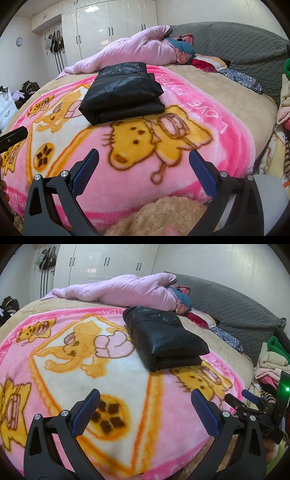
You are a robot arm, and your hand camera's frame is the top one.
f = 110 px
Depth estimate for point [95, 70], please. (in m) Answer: 0.944 m
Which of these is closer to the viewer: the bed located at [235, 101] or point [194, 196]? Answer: Point [194, 196]
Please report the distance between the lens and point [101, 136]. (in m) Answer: 0.234 m
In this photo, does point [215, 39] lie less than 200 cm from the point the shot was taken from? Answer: Yep
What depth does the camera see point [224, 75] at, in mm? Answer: 672 mm
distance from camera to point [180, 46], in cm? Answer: 83.2 cm
